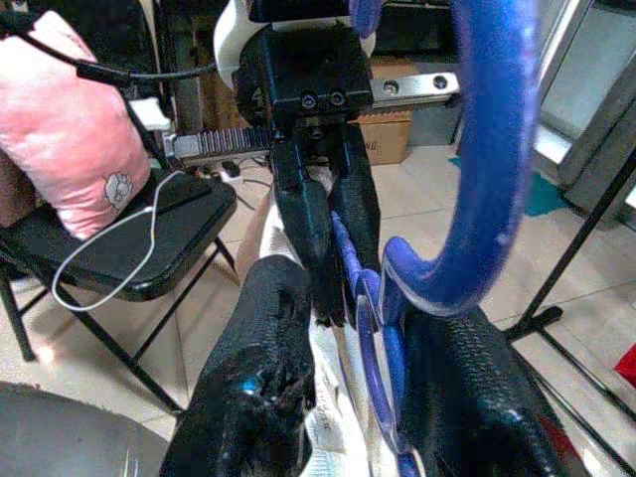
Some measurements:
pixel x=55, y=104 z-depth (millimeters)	700
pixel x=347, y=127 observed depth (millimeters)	158
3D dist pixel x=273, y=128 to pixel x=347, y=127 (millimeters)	29
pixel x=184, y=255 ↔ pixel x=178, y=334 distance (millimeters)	372
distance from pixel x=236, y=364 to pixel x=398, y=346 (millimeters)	31
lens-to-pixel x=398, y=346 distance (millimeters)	75
